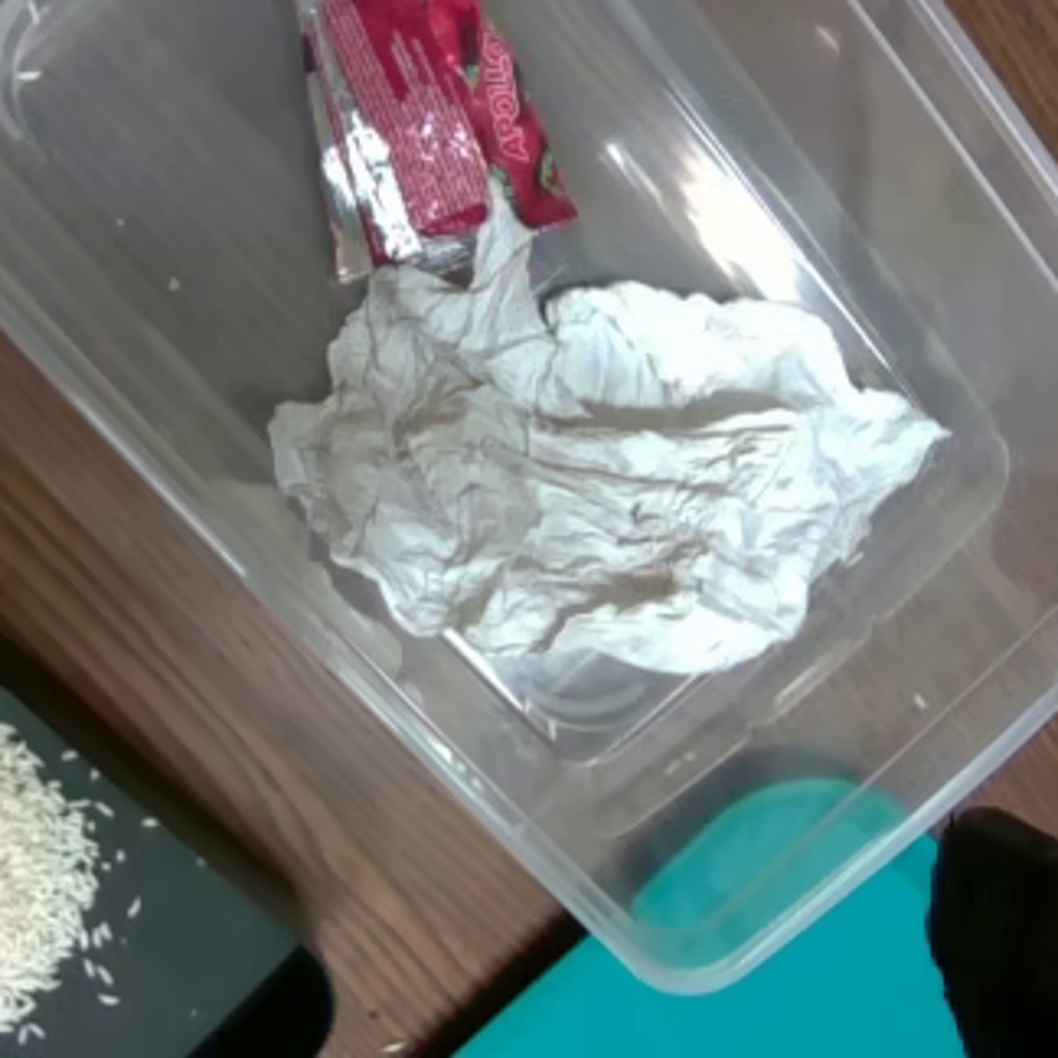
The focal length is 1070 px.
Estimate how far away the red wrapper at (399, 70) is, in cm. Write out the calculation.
Real size ≈ 5.3 cm
Edges: (311, 86), (508, 52)
Size in the image = sqrt((508 - 311)^2 + (86 - 52)^2) = 200 px
Distance from the camera = focal length * real size / size in the image = 1070 * 5.3 / 200 = 28.4 cm
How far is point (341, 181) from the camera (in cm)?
29.3
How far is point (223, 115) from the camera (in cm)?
29.9
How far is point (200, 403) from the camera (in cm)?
30.8
